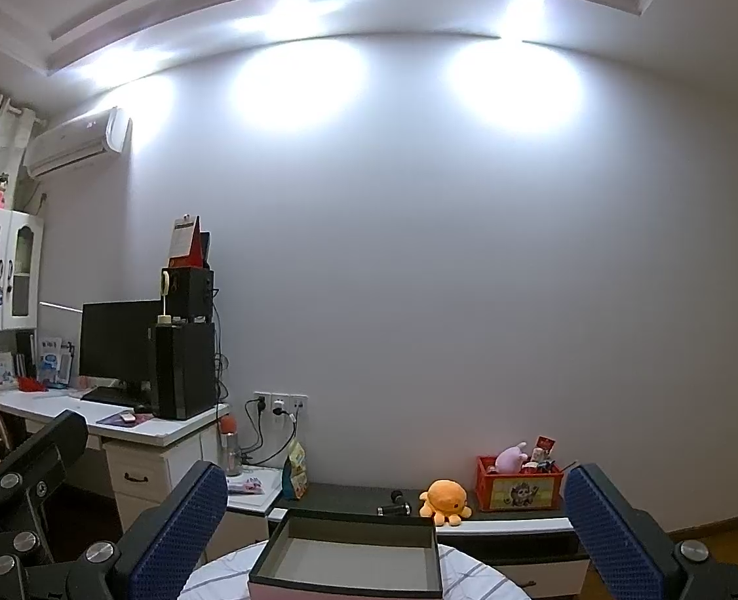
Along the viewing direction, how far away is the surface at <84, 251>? 74 in
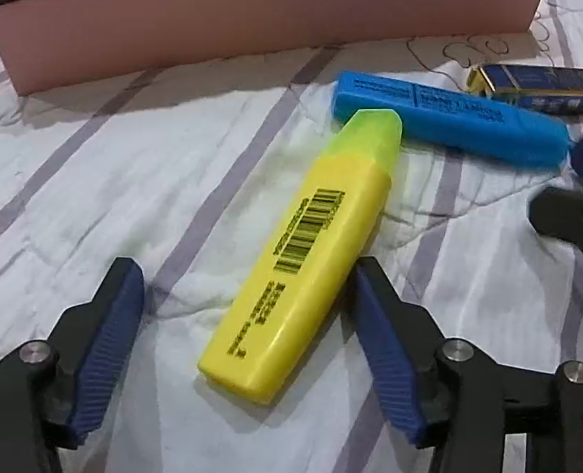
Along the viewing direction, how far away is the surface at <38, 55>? 6 in
